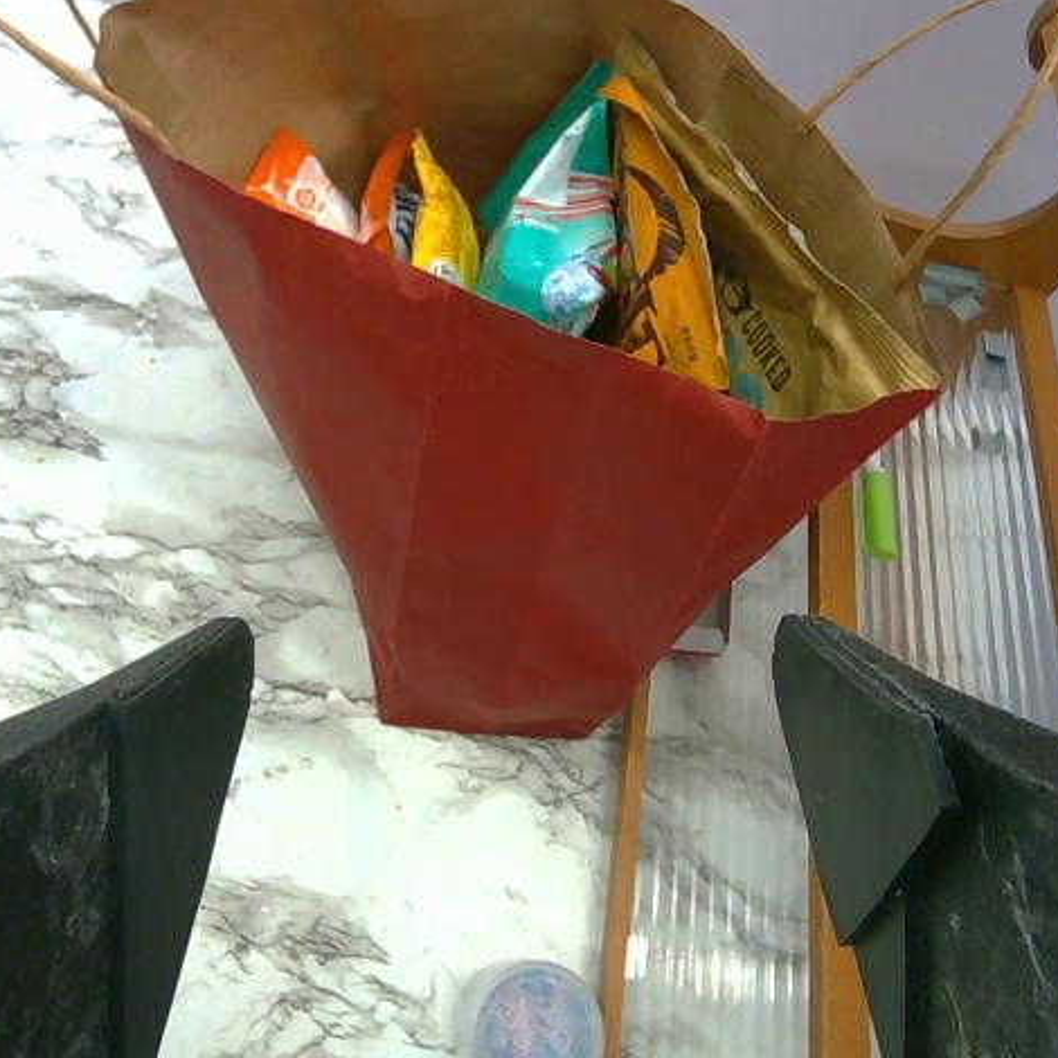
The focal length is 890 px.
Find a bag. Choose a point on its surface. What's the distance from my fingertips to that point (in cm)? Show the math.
Where the fingertips would meet: pixel (512, 631), depth ≈ 14.9 cm
Bag: pixel (536, 500), depth ≈ 32.7 cm
Forward = object depth - fingertip depth = 32.7 - 14.9 = 17.8 cm
Right of the fingertips ≈ 0.1 cm
Down from the fingertips ≈ -2.6 cm
Total distance = √(forward² + right² + down²) = √(17.8² + 0.1² + (-2.6)²) = 18.0 cm
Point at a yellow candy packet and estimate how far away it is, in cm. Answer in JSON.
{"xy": [446, 246], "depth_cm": 40.9}
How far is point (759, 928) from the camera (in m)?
0.461
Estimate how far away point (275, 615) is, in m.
0.476
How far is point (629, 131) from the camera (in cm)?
37.4
